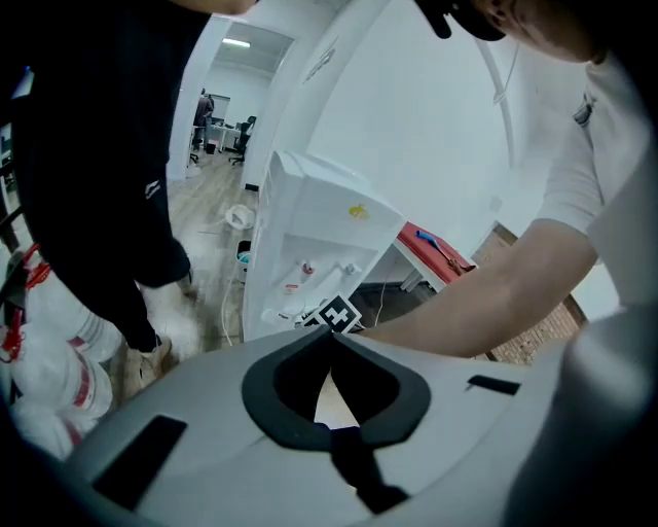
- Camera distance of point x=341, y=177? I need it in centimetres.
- Roughly 27.1 cm from the viewpoint.
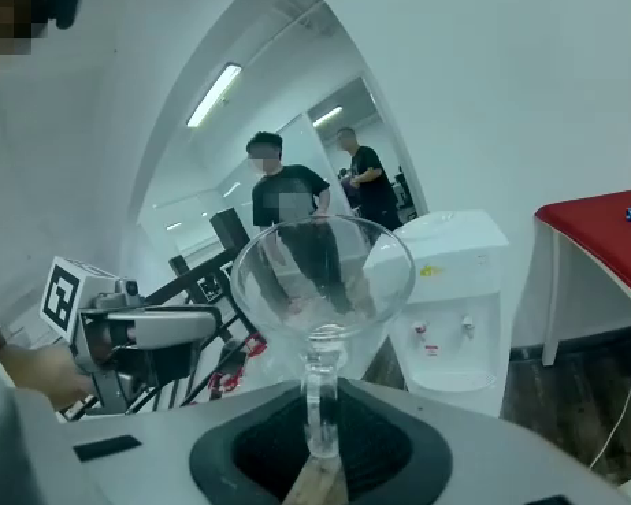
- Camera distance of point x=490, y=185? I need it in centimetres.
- Roughly 56.4 cm from the viewpoint.
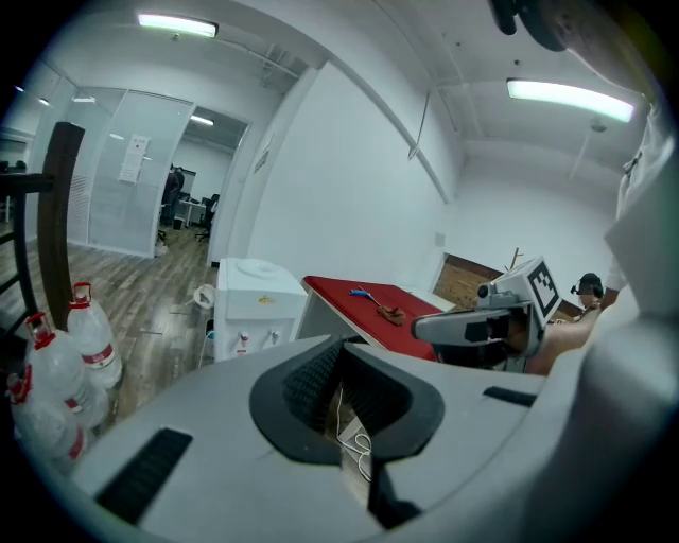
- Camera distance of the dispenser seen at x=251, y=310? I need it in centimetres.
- Roughly 44.7 cm from the viewpoint.
